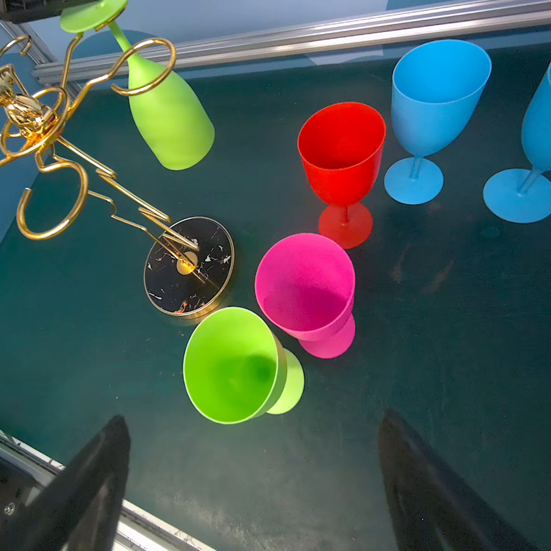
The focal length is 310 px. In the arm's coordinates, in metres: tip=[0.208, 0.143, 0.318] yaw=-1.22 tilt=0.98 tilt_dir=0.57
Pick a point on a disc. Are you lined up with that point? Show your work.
Disc: at (190, 295)
Going straight down, the gripper lands at: (325, 424)
Gap right in the image ≈ -0.175 m
Gap up in the image ≈ 0.160 m
Image right, in the arm's axes = (cos(yaw), sin(yaw)) = (cos(-1.22), sin(-1.22)) = (0.344, -0.939)
Image up, in the arm's axes = (-sin(yaw), cos(yaw)) = (0.939, 0.344)
Move = gap right · image right + gap up · image up = -0.175 · (0.344, -0.939) + 0.160 · (0.939, 0.344) = (0.090, 0.219) m
Goal = tip + move = (0.208, 0.143) + (0.090, 0.219) = (0.298, 0.362) m
Length of the move = √(0.090² + 0.219²) = 0.237 m
Lined up (within 0.02 m)? 0.237 ≥ 0.02, so no
